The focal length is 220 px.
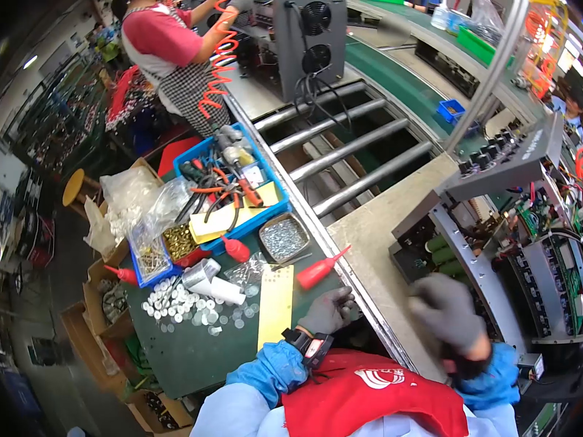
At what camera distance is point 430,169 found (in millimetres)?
696

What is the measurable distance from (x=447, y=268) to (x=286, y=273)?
0.409 metres

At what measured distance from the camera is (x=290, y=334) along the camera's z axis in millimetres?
397

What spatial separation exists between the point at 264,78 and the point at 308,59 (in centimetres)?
32.5

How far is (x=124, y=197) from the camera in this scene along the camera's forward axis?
1.825ft

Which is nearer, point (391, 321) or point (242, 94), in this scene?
point (391, 321)

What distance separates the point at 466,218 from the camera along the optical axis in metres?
0.420

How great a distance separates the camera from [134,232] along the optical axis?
0.565 m

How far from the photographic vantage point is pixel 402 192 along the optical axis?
2.206 feet

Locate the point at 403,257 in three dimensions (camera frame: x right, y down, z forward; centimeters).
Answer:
(30.9, 11.1, 56.2)

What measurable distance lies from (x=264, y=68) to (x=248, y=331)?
1108 millimetres

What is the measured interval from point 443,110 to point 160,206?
119.4 cm

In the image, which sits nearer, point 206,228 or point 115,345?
point 206,228

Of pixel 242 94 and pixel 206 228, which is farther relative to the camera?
pixel 242 94

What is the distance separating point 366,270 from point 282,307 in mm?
254

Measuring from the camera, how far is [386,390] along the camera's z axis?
199 millimetres

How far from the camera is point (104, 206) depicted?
64.1 centimetres

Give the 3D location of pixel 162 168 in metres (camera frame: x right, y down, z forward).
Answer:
(-0.745, -0.283, 1.116)

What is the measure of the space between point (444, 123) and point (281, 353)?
1.092 m

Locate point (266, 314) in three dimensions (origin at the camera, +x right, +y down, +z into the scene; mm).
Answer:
(-69, 257, 557)

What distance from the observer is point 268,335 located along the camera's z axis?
53.0cm
